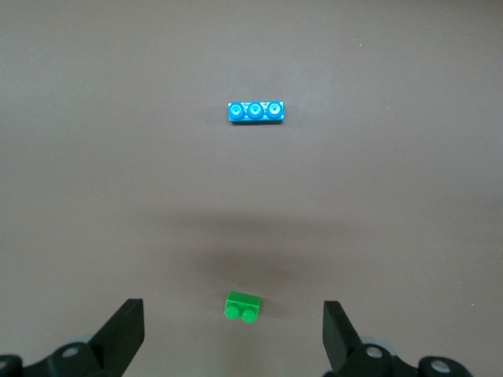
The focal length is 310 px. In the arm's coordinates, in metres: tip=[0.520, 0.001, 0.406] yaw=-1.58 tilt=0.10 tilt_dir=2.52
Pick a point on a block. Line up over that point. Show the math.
Block: at (241, 305)
Spot straight below the gripper: (261, 187)
Error right in the picture ≈ -0.039 m
Error up in the picture ≈ -0.215 m
Picture right, in the arm's axes = (cos(yaw), sin(yaw)) = (cos(-1.58), sin(-1.58)) = (-0.009, -1.000)
Picture up, in the arm's axes = (-sin(yaw), cos(yaw)) = (1.000, -0.009)
Move = error right · picture right + error up · picture up = -0.039 · (-0.009, -1.000) + (-0.215) · (1.000, -0.009) = (-0.215, 0.041) m
Target = tip + move = (0.520, 0.001) + (-0.215, 0.041) = (0.305, 0.042) m
Length of the move = √((-0.215)² + 0.041²) = 0.219 m
Lined up to begin with (within 0.02 m)? 0.219 ≥ 0.02, so no
